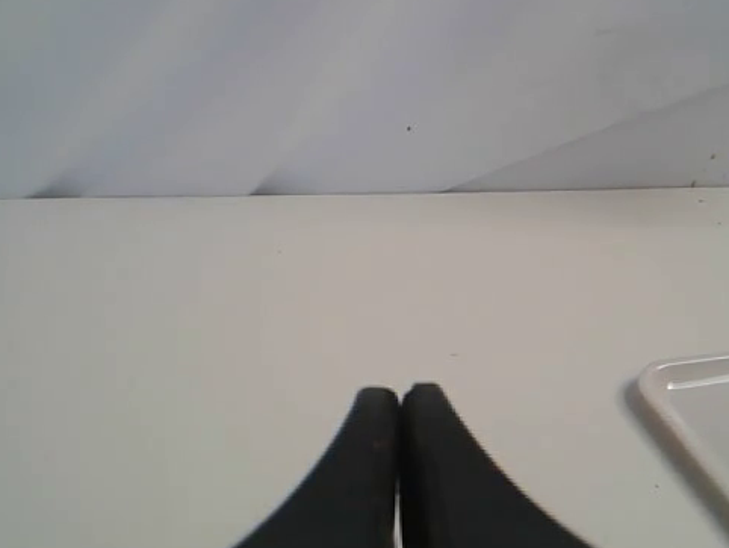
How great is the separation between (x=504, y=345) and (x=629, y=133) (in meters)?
0.33

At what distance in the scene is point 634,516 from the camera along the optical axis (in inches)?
14.34

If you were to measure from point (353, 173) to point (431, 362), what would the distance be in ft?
0.99

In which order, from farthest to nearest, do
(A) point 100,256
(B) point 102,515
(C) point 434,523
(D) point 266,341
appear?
(A) point 100,256
(D) point 266,341
(B) point 102,515
(C) point 434,523

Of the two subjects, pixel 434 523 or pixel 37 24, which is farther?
pixel 37 24

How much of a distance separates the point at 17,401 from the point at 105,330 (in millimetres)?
83

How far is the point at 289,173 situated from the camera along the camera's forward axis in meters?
0.73

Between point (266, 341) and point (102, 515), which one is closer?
point (102, 515)

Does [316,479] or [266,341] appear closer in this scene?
[316,479]

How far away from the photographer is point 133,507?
0.38 m

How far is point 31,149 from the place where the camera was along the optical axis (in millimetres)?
715

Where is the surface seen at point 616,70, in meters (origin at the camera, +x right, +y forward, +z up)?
(0.232, 0.680, 0.187)

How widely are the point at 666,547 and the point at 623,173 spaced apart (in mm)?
466

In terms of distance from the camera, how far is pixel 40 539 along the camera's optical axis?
0.37 metres

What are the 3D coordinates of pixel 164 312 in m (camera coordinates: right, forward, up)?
(-0.145, 0.548, -0.028)

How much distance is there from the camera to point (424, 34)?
0.66 metres

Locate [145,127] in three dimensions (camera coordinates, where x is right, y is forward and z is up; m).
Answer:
(-0.203, 0.705, 0.136)

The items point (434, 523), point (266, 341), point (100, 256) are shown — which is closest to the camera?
point (434, 523)

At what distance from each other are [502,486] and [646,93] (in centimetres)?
68.4

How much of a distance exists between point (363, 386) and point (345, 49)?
0.34 m

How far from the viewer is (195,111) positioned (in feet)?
2.28

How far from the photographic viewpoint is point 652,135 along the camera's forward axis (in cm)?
71.4

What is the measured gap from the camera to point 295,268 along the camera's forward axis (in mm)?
607
